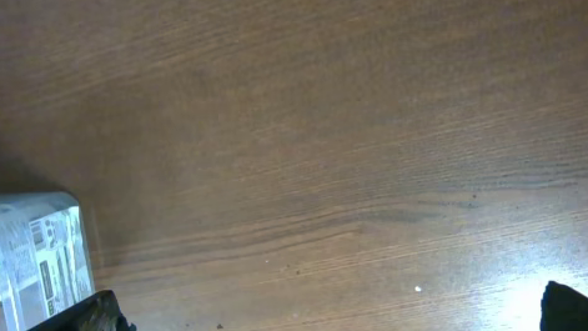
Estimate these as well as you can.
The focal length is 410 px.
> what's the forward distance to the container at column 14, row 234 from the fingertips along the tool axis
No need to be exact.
Roughly 7 inches.
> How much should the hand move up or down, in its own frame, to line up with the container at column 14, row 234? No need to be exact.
Down by 4 inches.
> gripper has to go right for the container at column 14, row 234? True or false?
False.
